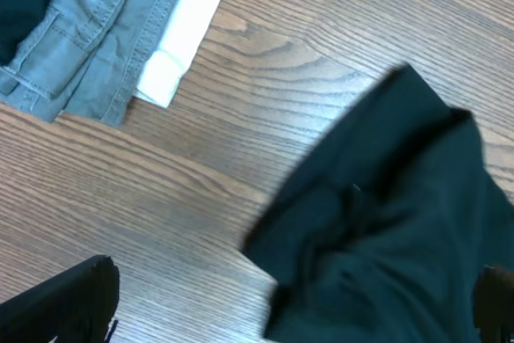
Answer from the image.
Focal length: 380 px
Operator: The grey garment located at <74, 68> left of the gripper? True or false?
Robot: True
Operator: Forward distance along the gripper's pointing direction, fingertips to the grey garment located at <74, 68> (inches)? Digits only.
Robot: 6.5
